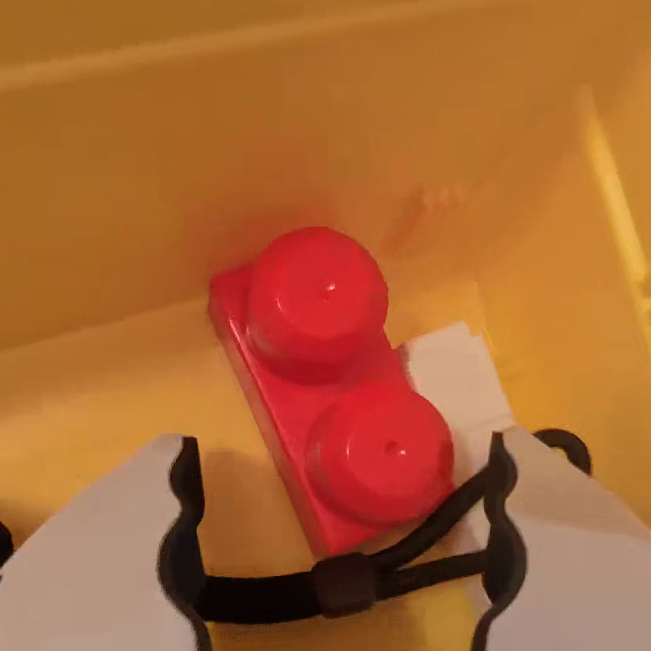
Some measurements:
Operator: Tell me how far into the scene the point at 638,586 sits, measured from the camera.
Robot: 81 millimetres
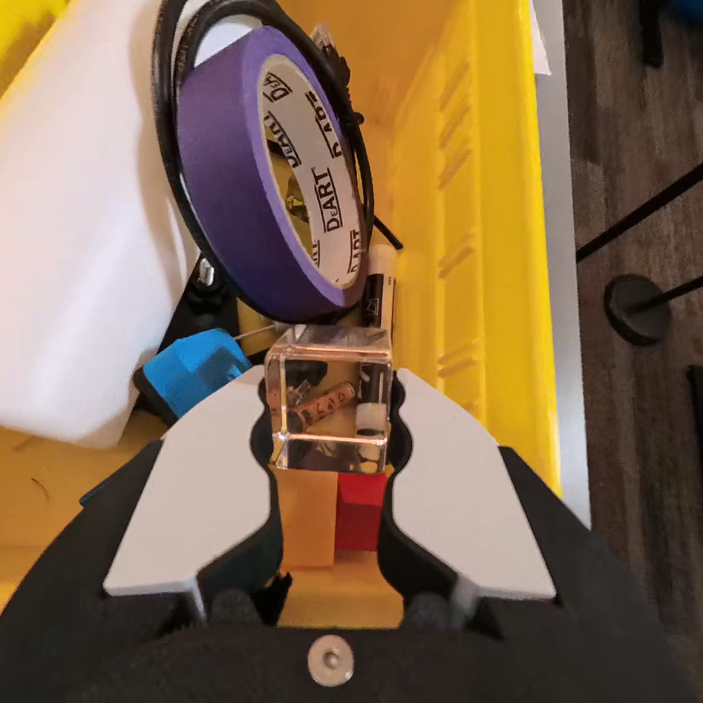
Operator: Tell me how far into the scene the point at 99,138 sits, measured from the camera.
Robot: 121 millimetres
